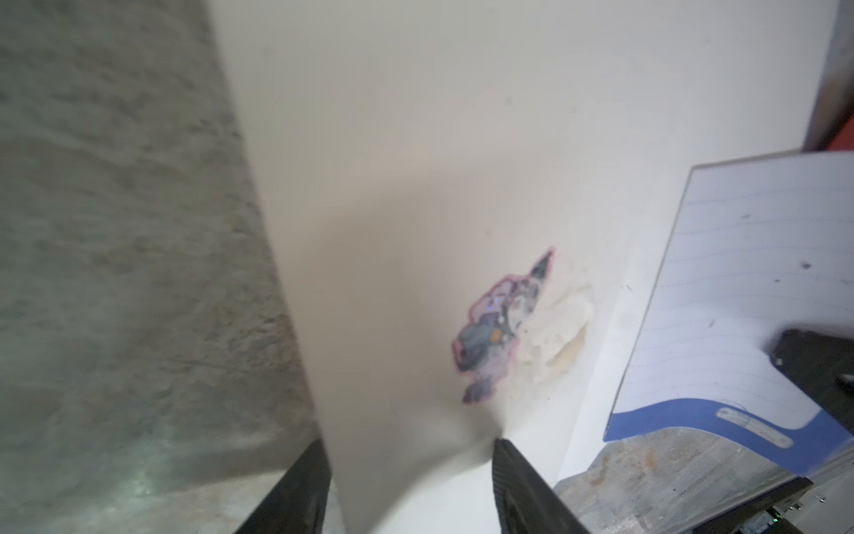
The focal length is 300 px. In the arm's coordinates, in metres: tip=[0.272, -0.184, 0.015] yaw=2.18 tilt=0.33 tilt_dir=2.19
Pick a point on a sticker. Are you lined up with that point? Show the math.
Sticker: pixel (485, 345)
Going straight down, the gripper lands at: (401, 434)
Error right in the picture ≈ 0.027 m
Error up in the picture ≈ 0.030 m
Picture right, in the arm's axes = (cos(yaw), sin(yaw)) = (cos(2.18), sin(2.18)) = (-0.572, 0.820)
Picture up, in the arm's axes = (-sin(yaw), cos(yaw)) = (-0.820, -0.572)
Move = error right · picture right + error up · picture up = 0.027 · (-0.572, 0.820) + 0.030 · (-0.820, -0.572) = (-0.040, 0.005) m
Goal = tip + move = (0.272, -0.184) + (-0.040, 0.005) = (0.232, -0.179) m
Distance to move = √((-0.040)² + 0.005²) = 0.040 m
Lined up (within 0.02 m)? 0.040 ≥ 0.02, so no
